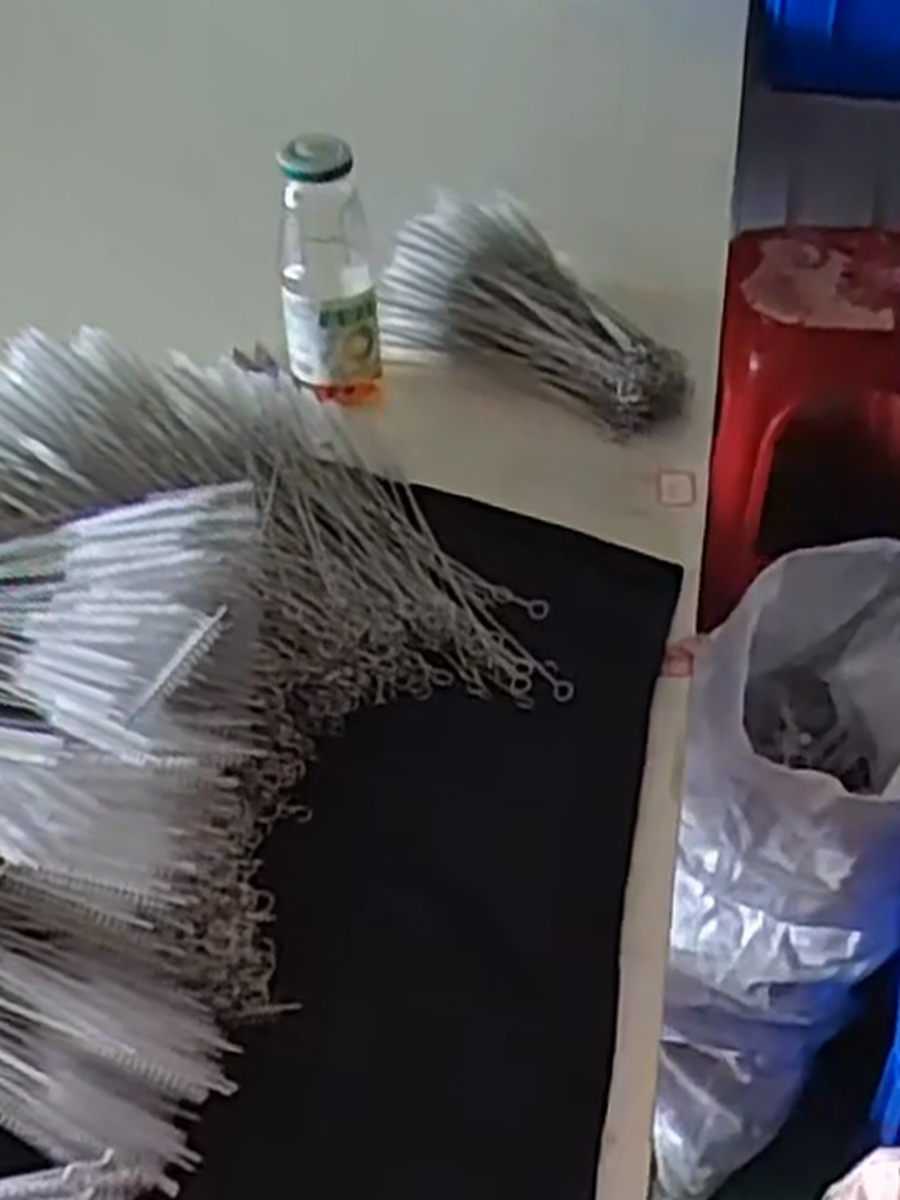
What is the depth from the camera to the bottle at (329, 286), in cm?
82.8
